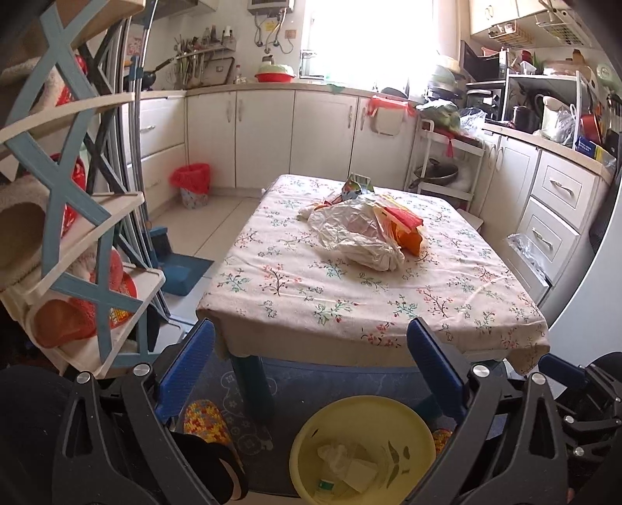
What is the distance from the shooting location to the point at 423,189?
44.97 inches

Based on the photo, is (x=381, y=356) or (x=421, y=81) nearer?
(x=381, y=356)

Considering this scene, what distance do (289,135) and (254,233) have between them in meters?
1.158

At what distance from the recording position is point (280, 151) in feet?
4.501

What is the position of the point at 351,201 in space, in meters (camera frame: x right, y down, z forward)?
(0.069, -0.085, 0.383)

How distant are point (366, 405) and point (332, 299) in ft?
0.694

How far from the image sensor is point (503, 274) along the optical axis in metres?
0.327

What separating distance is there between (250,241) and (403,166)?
128.4cm

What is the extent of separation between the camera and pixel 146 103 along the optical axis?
853 mm

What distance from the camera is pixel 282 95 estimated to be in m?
1.175

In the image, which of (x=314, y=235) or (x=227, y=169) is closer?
(x=314, y=235)

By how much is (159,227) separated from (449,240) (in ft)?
2.973

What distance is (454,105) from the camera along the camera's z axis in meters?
0.913

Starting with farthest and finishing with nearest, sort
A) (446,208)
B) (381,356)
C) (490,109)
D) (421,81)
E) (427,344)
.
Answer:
1. (421,81)
2. (490,109)
3. (446,208)
4. (381,356)
5. (427,344)

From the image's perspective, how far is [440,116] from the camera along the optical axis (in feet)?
3.045

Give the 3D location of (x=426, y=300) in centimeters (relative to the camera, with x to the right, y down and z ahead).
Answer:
(14.6, 6.0, 27.1)

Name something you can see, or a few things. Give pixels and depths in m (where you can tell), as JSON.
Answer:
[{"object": "red-lined bin", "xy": [192, 184], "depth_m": 1.290}, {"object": "blue-and-white shelf rack", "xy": [77, 217]}, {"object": "green packet", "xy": [355, 186], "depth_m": 0.420}, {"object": "crumpled clear plastic bag", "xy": [359, 239]}, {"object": "dustpan", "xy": [182, 268], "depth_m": 0.826}, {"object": "white cart", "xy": [461, 195], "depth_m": 1.126}]

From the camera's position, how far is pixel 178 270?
2.678ft
